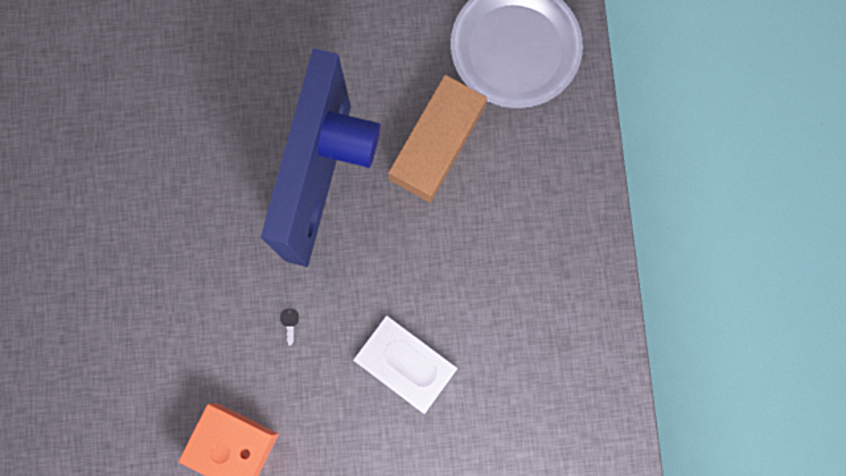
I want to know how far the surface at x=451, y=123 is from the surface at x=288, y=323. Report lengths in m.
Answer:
0.27
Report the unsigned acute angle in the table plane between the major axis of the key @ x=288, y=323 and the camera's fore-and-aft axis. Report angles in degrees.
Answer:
3
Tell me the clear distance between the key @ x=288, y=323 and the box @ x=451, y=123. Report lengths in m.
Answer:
0.17
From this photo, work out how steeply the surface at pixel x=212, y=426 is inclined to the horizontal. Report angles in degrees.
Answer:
0
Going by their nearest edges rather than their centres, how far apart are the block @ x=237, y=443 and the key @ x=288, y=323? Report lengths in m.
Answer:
0.08
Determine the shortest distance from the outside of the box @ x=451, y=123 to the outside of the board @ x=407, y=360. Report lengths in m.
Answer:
0.13
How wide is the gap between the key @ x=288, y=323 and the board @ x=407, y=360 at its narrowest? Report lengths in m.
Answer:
0.07
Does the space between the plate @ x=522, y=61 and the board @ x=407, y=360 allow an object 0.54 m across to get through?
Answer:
no
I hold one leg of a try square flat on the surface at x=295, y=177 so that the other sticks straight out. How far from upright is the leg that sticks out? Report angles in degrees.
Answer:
0
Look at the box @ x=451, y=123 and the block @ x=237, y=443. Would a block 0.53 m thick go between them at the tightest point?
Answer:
no
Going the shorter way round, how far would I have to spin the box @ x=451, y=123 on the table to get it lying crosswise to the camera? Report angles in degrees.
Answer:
61
